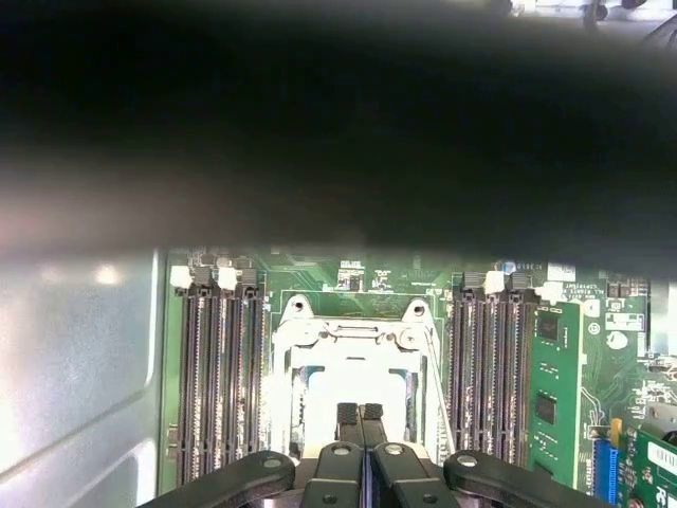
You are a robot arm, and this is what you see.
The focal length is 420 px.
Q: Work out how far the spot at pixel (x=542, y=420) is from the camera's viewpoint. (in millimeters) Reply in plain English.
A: From the lens, the spot at pixel (x=542, y=420) is about 176 millimeters away.
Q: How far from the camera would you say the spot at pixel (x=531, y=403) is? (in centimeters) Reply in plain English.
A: The estimated depth of the spot at pixel (x=531, y=403) from the camera is 18.3 centimeters.
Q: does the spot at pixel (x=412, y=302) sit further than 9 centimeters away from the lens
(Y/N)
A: Y
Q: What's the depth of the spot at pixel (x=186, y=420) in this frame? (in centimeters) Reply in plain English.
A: The distance from the camera to the spot at pixel (x=186, y=420) is 19.3 centimeters.
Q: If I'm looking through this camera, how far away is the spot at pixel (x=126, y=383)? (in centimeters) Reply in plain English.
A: Along the camera's viewing axis, the spot at pixel (x=126, y=383) is 16.9 centimeters out.
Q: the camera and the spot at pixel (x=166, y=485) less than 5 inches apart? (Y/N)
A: N
